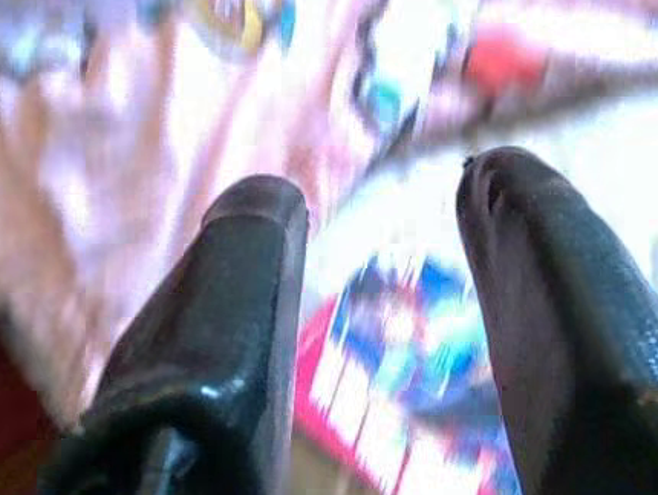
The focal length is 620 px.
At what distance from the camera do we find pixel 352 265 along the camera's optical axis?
1.305 ft

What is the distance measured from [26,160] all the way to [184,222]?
113 millimetres

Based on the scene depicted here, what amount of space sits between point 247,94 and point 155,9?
0.261ft

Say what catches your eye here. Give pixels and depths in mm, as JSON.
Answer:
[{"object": "magazine", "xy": [410, 390], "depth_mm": 353}]

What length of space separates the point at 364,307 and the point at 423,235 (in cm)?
6.5

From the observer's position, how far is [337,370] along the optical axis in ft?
1.20

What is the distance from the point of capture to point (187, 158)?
0.41m

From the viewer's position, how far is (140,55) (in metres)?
0.41

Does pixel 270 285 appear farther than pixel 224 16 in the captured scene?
No

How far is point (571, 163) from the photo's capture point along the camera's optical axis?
439 millimetres

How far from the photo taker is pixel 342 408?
1.170 ft

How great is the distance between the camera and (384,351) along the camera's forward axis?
366mm

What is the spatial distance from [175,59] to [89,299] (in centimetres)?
16.4

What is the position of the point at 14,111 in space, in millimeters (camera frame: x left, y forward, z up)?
(206, 424, 89)

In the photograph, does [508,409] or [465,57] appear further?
[465,57]

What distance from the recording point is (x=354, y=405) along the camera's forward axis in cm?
35.5

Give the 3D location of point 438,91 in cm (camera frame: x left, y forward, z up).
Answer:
(-8.2, 46.1, 11.7)

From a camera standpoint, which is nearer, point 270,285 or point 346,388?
point 270,285
